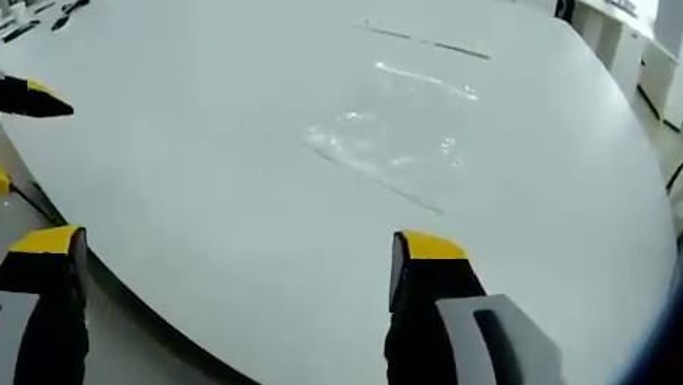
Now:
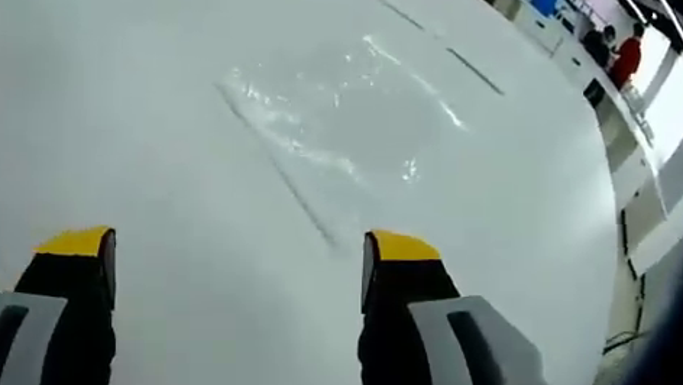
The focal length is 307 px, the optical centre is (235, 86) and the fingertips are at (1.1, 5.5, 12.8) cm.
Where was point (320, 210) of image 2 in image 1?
[426, 198]
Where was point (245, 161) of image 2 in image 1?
[354, 186]
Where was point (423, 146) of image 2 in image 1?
[456, 124]
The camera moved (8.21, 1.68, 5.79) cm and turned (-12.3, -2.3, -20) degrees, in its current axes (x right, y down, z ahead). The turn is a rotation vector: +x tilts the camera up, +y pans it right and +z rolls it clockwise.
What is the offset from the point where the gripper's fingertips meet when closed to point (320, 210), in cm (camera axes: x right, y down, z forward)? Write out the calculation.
Match in image 1: (426, 198)
Lens distortion: too large to triangulate
Depth ≈ 19.0 cm
Right of the camera ≈ 5.7 cm
Down from the camera ≈ 8.4 cm
Offset = (right, down, depth) - fingertips = (5.7, 8.4, 19.0) - (1.1, 5.5, 12.8) = (4.6, 2.9, 6.2) cm
Is that point where the fingertips would close? no
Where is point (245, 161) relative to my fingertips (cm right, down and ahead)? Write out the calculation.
Match in image 1: (354, 186)
Lens distortion: too large to triangulate
Depth ≈ 21.1 cm
Right of the camera = (x - centre x) · depth / focal length = (245 - 235) · 21.1 / 307 = 0.7 cm
Down from the camera = (y - centre y) · depth / focal length = (161 - 86) · 21.1 / 307 = 5.2 cm
Offset = (right, down, depth) - fingertips = (0.7, 5.2, 21.1) - (1.1, 5.5, 12.8) = (-0.4, -0.3, 8.3) cm
Is that point where the fingertips would close? no
